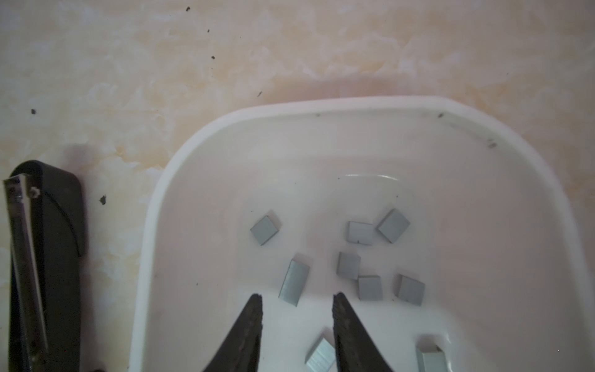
If I want the fingers aimed exactly at the black stapler located at [50, 222], how do I shift them without going forward in centimetres? No need to be exact.
=> 16 cm left and 1 cm up
In end-effector terms, how much left/right and up/down until the tool tip points at the shallow white plastic tray located at [279, 176] in centimetres? No need to be exact.
=> 1 cm left and 3 cm up
How much does the wrist need to advance for the fingertips to be even with the shallow white plastic tray located at [279, 176] in centimetres? No need to be exact.
=> 7 cm
